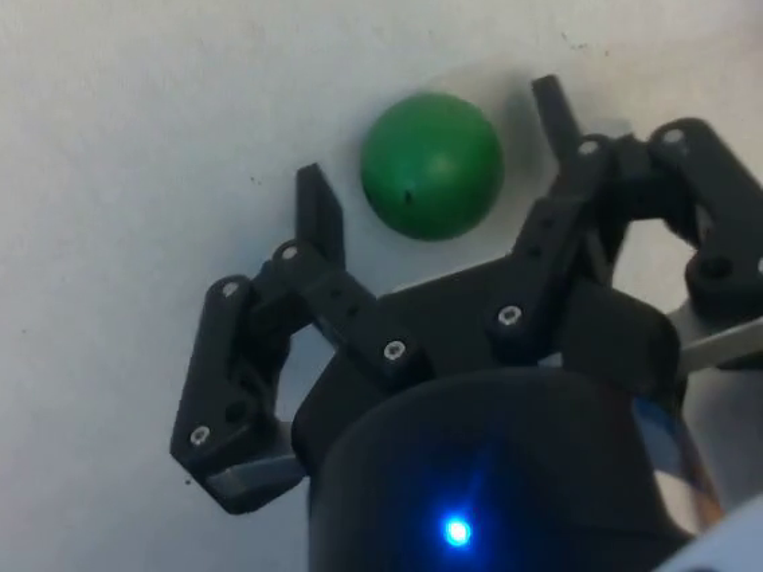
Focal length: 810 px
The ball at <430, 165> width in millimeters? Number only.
42

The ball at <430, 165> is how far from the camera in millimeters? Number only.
228

